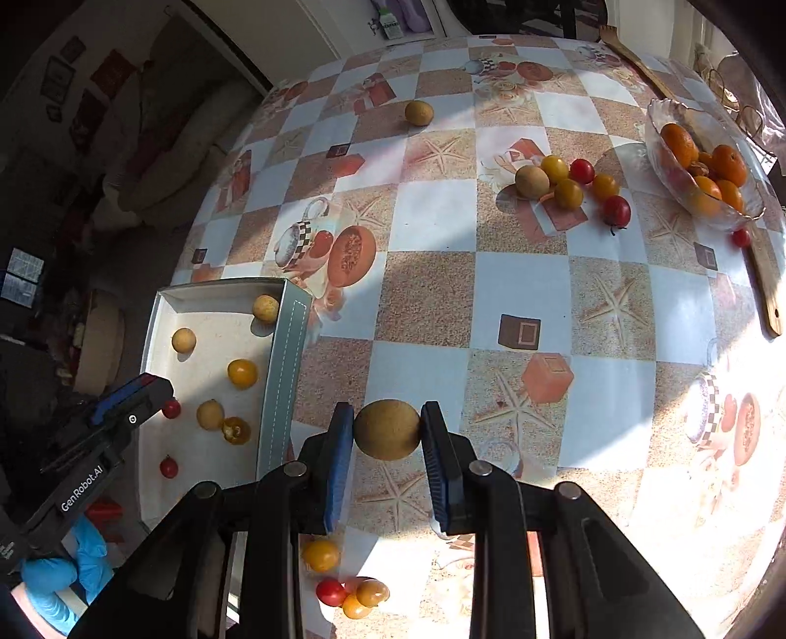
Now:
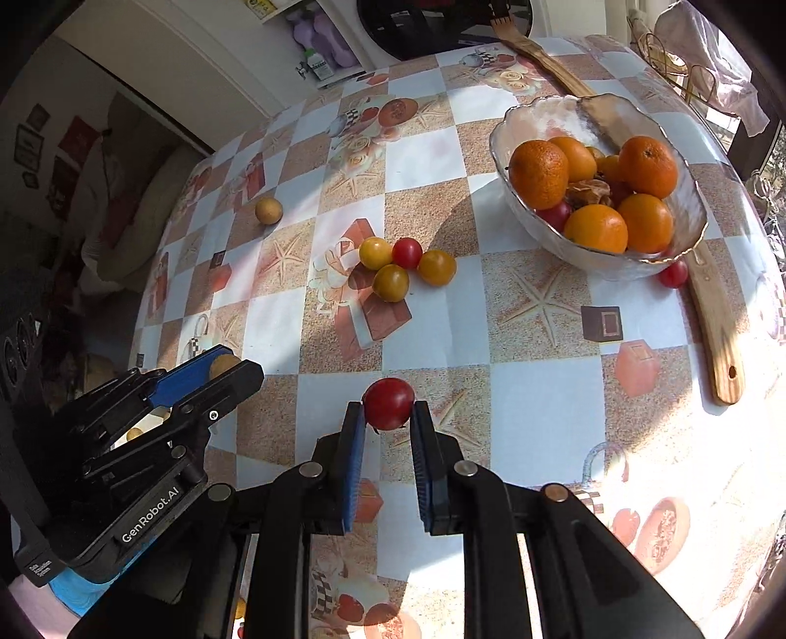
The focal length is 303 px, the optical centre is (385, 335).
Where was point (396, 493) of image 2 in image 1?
[585, 368]
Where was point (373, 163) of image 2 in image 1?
[525, 102]
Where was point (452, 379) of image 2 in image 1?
[623, 270]
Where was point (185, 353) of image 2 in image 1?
[285, 238]
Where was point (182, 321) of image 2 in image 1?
[278, 207]
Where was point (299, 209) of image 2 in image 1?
[451, 120]
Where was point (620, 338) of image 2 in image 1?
[716, 269]
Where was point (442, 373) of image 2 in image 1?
[616, 265]
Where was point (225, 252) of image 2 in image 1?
[349, 145]
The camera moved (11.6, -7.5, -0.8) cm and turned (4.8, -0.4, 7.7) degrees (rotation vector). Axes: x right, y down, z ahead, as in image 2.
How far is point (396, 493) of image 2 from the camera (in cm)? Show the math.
Same point in image 1: (585, 368)
Lens distortion: too large to triangulate
Depth ≈ 15.6 cm
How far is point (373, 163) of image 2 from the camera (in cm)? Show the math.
Same point in image 1: (525, 102)
Lens distortion: too large to triangulate
Depth ≈ 22.7 cm
